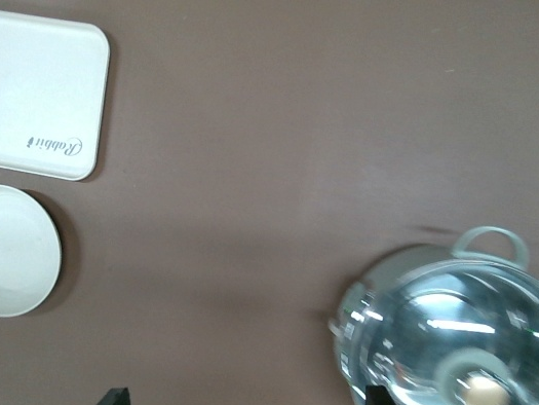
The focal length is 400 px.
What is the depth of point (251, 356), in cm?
58.3
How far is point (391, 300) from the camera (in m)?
0.441
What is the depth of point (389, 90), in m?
0.523
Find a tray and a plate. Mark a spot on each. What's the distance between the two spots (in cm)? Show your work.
Tray: pixel (21, 99), depth ~ 58.1 cm
Plate: pixel (0, 251), depth ~ 61.0 cm
Difference in the image plane ~ 23.0 cm
Depth difference = 61.0 - 58.1 = 2.9 cm
Straight-line distance = sqrt(difference in the image plane**2 + depth difference**2) = sqrt(23.0**2 + 2.9**2) = 23.2 cm
